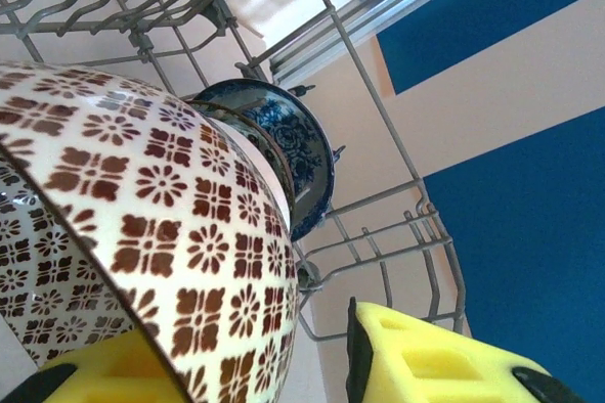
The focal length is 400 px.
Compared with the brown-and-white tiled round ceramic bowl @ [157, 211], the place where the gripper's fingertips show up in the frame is lower.
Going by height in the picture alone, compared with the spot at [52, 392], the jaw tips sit higher.
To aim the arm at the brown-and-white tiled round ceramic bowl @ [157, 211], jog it 1.9 cm to the left and 4.3 cm up.
